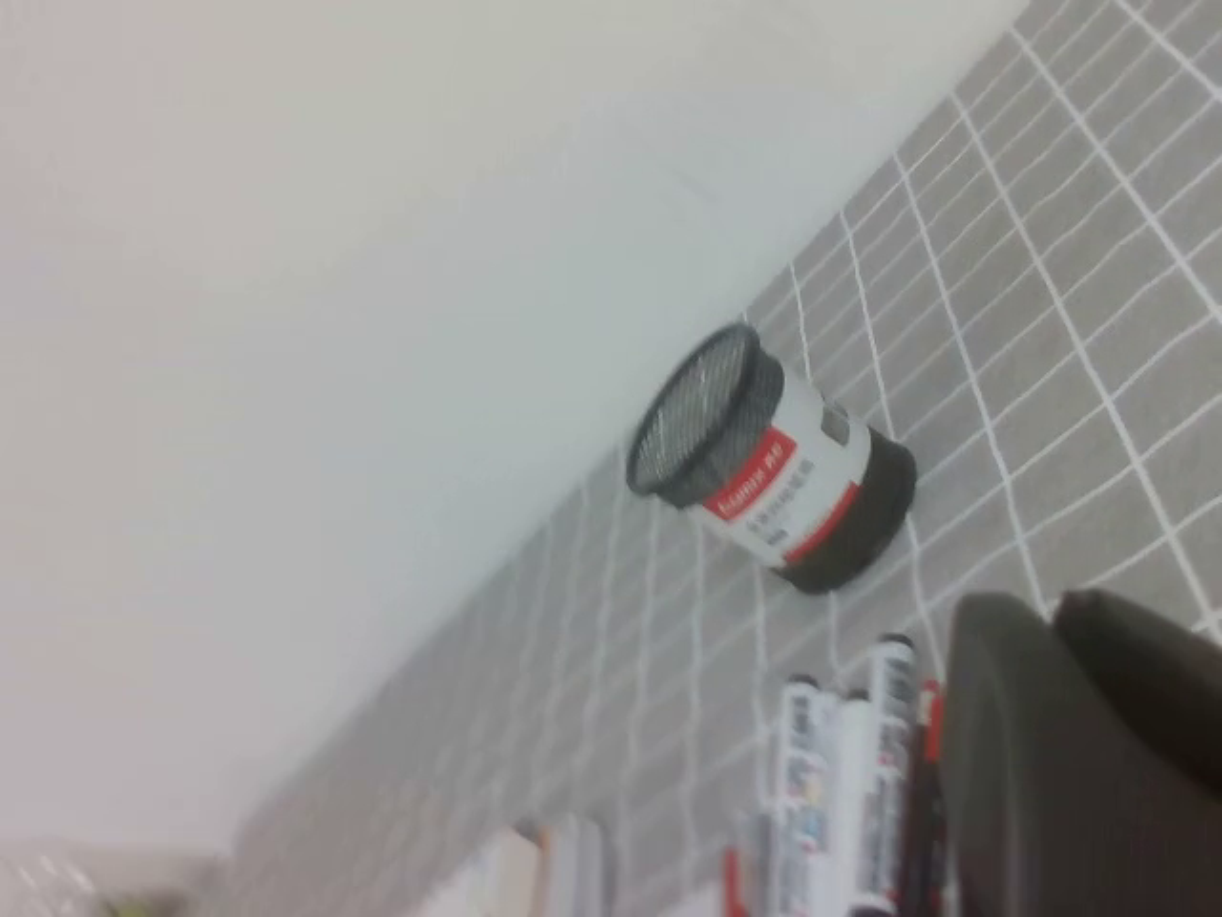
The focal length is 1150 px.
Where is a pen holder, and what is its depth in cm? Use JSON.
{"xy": [776, 470], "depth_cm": 48.2}
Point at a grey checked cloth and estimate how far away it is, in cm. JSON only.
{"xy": [1068, 308], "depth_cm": 48.0}
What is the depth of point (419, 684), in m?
1.014
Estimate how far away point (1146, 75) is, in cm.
52.1
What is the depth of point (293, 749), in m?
1.158
